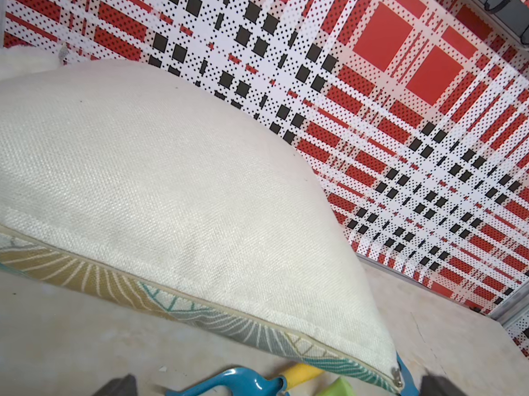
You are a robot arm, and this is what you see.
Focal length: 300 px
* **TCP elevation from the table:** 0.192 m
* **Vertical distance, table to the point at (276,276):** 0.128 m
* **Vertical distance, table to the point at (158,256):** 0.116 m
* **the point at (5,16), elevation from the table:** 0.094 m
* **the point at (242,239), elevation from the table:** 0.140 m
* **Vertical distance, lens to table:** 0.274 m
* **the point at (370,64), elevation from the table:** 0.300 m
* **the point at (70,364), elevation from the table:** 0.000 m
